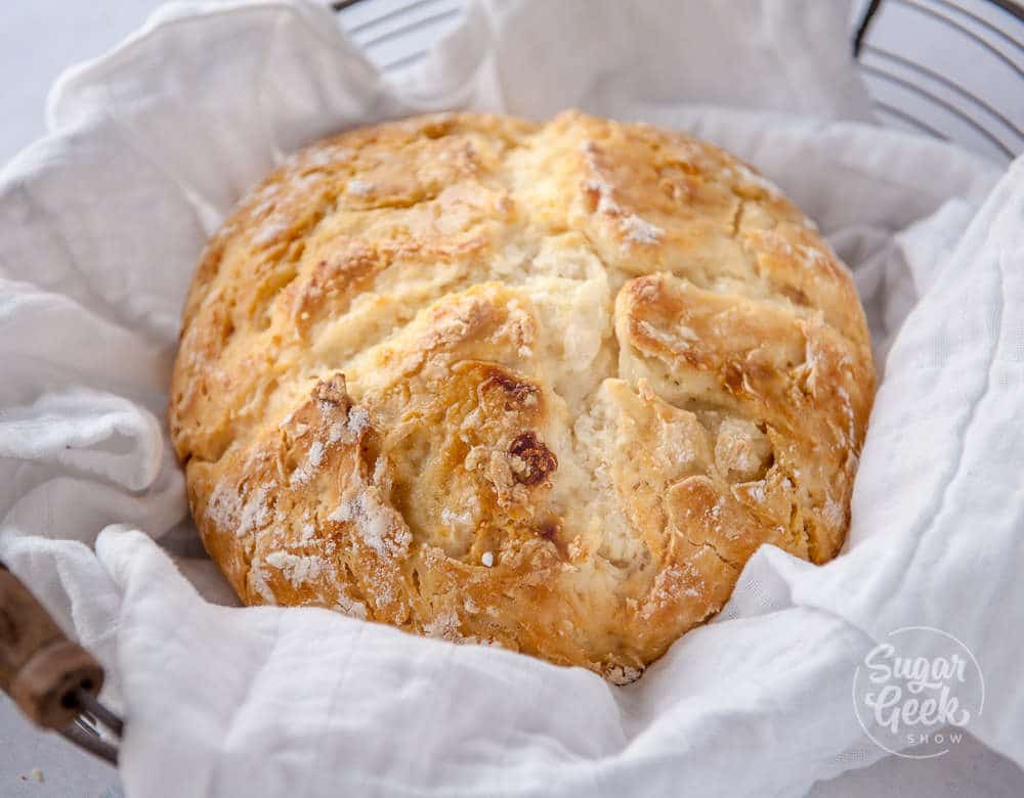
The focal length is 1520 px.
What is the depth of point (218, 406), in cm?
44.5
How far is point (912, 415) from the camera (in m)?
0.421
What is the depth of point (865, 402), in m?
0.446
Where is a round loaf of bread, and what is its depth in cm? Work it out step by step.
Position in the image: (517, 384)
Endpoints: (174, 384), (870, 384)
Span in the image = 870 - 174 = 696 px
True span: about 19.5 cm
Depth = focal length * true span / span in the image = 1520 * 19.5 / 696 = 42.6 cm
